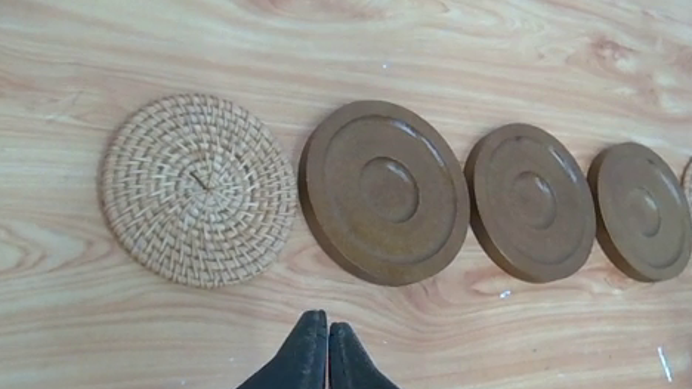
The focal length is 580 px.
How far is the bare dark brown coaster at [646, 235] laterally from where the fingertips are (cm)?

right: 23.6cm

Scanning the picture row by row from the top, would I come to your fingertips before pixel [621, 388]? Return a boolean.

true

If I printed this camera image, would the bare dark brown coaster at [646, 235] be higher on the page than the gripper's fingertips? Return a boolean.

true

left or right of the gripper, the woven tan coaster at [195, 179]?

left

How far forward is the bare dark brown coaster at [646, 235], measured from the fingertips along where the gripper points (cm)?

~21.5cm

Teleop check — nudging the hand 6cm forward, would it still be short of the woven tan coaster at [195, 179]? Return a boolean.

true

